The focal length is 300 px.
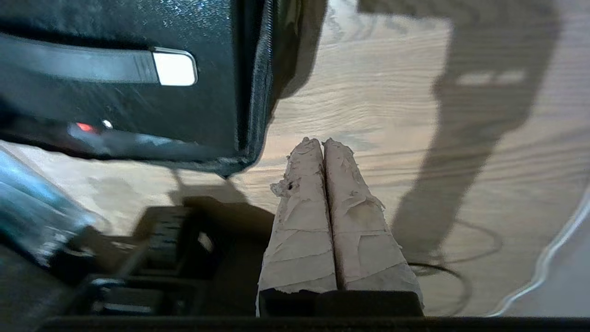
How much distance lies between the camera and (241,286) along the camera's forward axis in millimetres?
499

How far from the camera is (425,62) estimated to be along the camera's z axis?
359 millimetres

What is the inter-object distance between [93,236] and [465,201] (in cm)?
88.4

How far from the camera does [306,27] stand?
1.137ft

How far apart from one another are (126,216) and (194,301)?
351 mm

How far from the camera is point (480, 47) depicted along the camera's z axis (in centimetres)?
33.9

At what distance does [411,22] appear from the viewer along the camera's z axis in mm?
330

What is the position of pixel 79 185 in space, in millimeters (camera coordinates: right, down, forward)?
(-463, 37, 630)

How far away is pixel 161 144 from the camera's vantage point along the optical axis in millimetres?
286

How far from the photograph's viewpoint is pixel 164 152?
294mm

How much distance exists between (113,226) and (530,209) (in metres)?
0.888

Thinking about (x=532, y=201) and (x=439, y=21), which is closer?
(x=439, y=21)

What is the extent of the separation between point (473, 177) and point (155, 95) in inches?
18.42

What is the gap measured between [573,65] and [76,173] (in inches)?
32.20

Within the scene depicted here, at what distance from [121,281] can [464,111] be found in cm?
59.0

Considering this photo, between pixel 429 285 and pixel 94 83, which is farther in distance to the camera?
pixel 429 285

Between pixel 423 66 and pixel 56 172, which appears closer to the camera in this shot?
pixel 423 66

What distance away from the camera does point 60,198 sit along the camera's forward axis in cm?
66.0

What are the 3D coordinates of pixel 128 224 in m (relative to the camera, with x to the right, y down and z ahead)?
(-0.406, 0.137, 0.715)

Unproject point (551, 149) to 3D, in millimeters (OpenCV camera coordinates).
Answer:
(364, -27, 421)

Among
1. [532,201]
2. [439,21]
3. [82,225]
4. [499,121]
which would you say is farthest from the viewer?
[82,225]

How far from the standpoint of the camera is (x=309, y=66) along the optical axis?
0.381m

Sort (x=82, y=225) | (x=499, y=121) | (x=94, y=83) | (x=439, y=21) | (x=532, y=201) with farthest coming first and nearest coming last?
(x=82, y=225)
(x=532, y=201)
(x=499, y=121)
(x=439, y=21)
(x=94, y=83)
